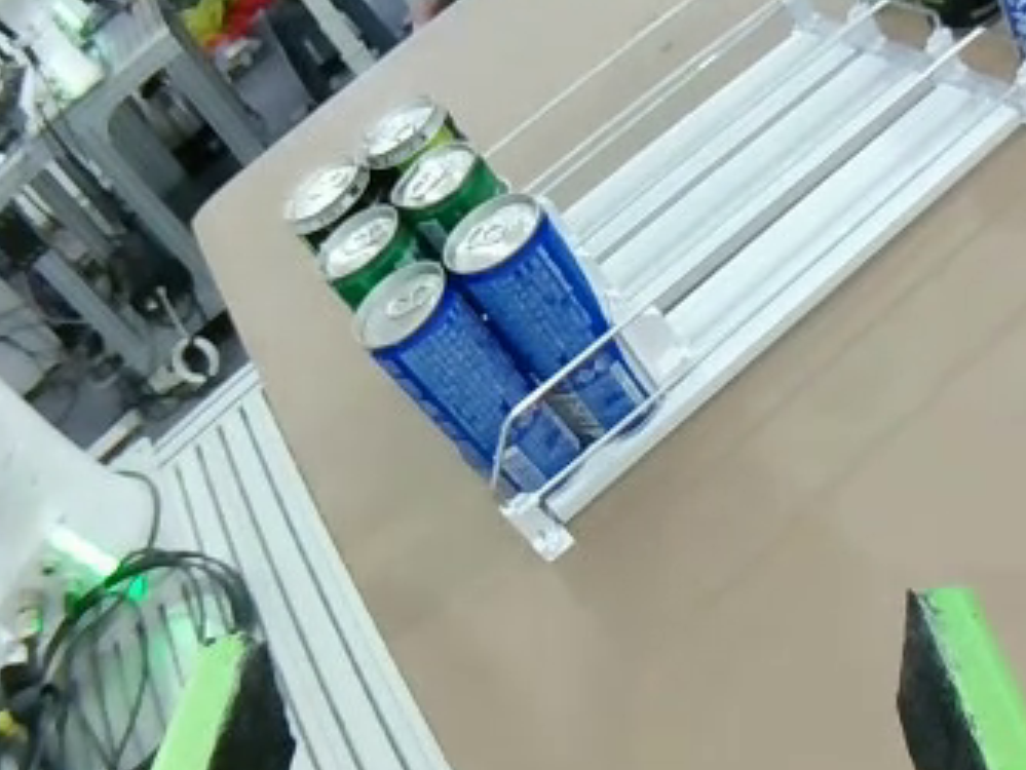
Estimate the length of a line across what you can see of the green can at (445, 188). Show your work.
Real span ≈ 4.9 cm
Endpoints: (407, 223), (478, 158)
Apparent span = sqrt((478 - 407)^2 + (223 - 158)^2) = 96 px
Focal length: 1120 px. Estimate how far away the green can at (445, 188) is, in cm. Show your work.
Depth = focal length * real span / apparent span = 1120 * 4.9 / 96 = 57.2 cm
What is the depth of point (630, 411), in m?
0.572
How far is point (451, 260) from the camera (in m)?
0.510
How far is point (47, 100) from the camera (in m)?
2.242
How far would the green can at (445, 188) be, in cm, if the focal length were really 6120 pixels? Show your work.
Depth = focal length * real span / apparent span = 6120 * 4.9 / 96 = 312.4 cm
